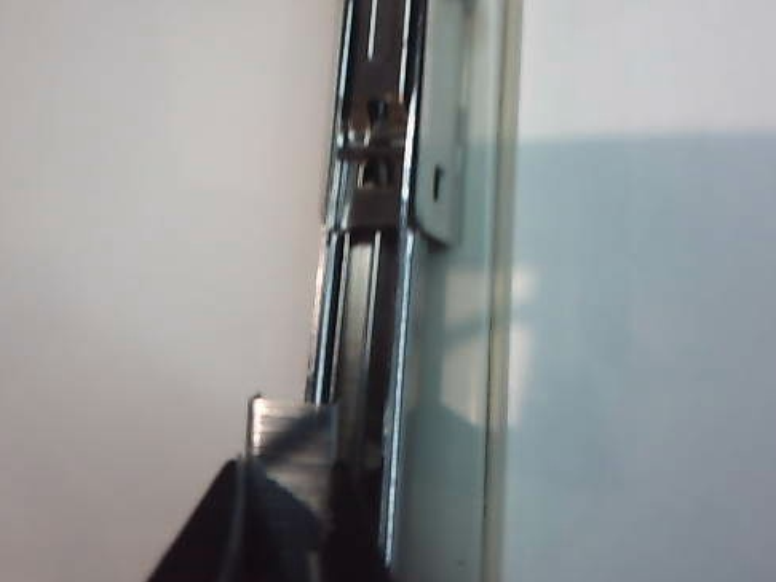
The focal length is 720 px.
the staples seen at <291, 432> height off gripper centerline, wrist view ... 6 millimeters up
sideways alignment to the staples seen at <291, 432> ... 1 millimeter to the right
